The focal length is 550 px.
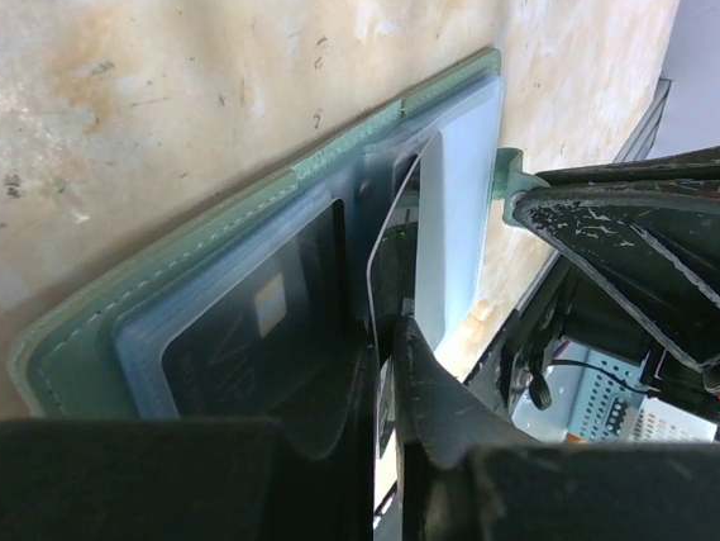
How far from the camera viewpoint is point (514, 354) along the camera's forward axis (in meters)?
0.322

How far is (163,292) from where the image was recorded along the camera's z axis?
92 mm

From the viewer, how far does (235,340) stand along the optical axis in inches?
4.09

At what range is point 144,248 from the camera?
91 millimetres

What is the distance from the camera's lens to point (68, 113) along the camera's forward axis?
7.4 cm

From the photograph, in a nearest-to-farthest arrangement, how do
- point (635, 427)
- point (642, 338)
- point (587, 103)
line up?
point (587, 103)
point (642, 338)
point (635, 427)

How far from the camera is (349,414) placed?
83 millimetres

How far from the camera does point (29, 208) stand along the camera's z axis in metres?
0.074

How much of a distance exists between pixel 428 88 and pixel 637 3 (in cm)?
25.7

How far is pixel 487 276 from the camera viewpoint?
25.6cm

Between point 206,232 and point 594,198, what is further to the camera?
point 594,198

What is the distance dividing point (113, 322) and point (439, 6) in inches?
4.37

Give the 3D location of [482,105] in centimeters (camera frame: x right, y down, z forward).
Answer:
(3.9, -5.3, 17.2)

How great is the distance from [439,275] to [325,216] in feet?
0.251

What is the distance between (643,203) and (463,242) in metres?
0.063

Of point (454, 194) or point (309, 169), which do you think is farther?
point (454, 194)

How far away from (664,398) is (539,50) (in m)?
0.240

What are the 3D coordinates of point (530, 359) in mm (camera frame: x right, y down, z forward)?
(113, 58, 356)

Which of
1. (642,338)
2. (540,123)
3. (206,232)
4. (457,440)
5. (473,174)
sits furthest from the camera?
(642,338)

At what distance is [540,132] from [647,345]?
0.602ft

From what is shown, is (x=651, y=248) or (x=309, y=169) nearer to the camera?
(x=309, y=169)

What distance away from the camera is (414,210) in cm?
15.5

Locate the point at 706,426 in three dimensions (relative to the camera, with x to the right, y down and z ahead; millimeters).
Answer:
(415, 186, 633)
